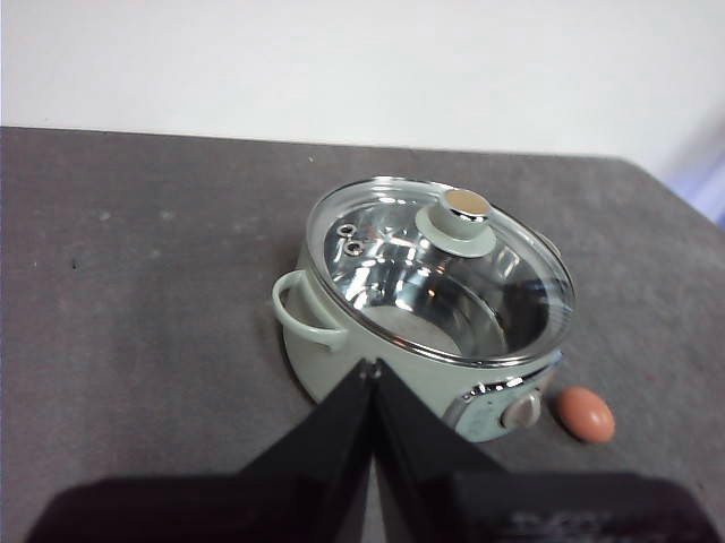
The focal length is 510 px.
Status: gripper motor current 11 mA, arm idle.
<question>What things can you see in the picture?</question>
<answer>A pale green electric pot with a glass lid, a brown egg, a dark tabletop, a white wall and the black gripper.</answer>
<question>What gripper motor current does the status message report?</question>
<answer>The gripper motor current is reported as 11 mA.</answer>
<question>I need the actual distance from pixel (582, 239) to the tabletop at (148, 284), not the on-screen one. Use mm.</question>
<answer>624 mm</answer>
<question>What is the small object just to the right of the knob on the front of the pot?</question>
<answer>A brown egg</answer>
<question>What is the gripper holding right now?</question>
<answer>Nothing that can be seen</answer>
